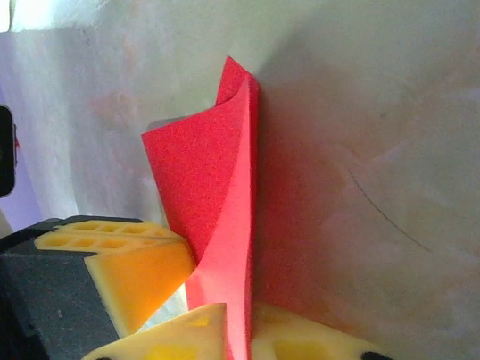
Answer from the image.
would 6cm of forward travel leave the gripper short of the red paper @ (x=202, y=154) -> no
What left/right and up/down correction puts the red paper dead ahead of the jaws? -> left: 1.1cm and up: 3.1cm
